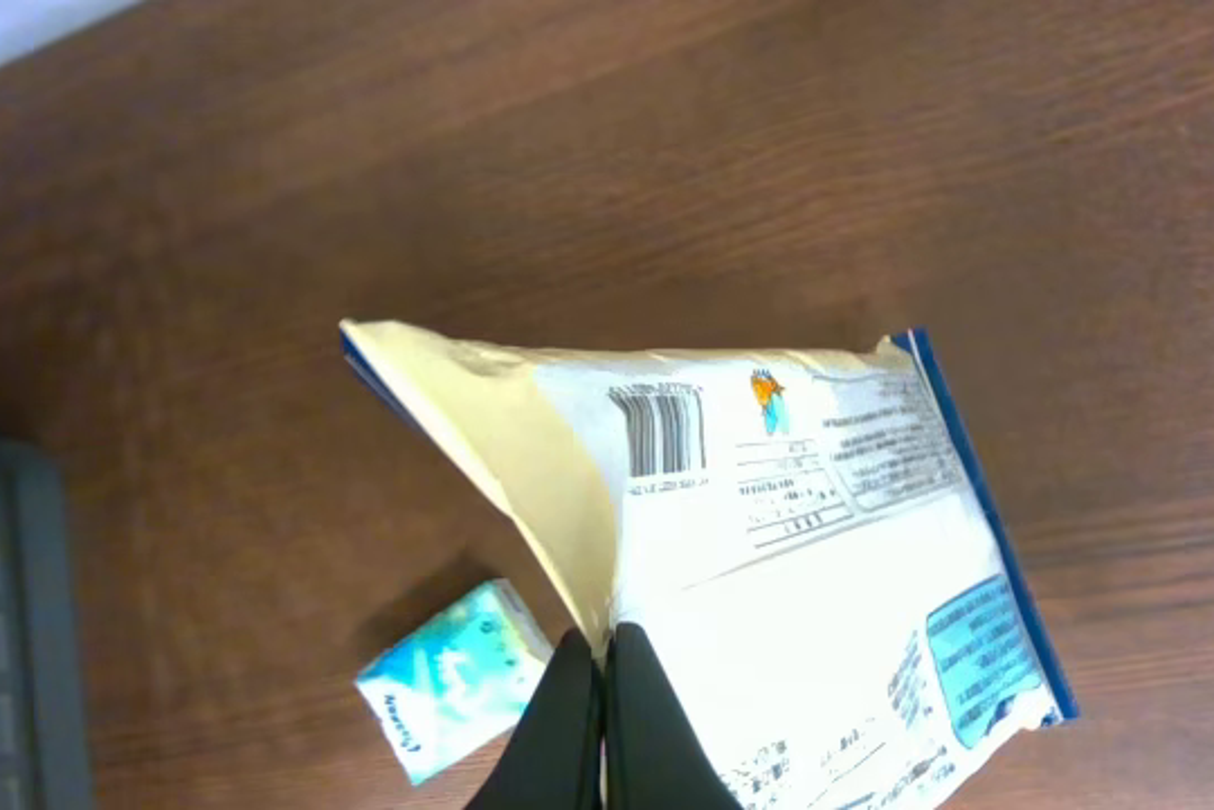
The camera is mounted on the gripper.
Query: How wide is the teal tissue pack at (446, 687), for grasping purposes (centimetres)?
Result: 5.2cm
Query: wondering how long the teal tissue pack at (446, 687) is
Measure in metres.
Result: 0.074m
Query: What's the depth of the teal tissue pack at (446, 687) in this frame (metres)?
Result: 0.292m
